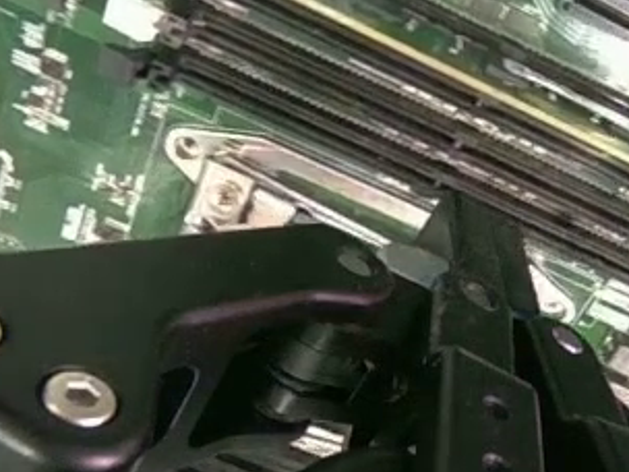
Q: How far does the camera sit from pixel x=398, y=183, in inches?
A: 7.3 inches
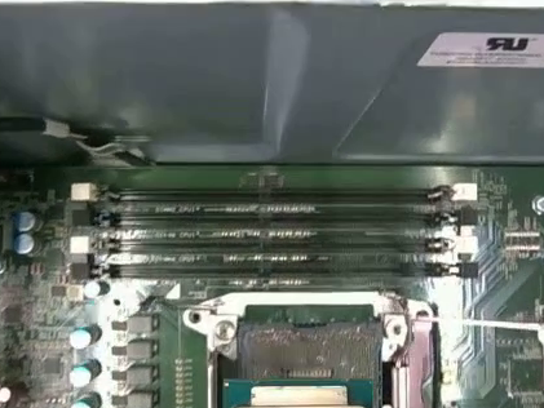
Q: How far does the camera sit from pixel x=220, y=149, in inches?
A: 7.7 inches
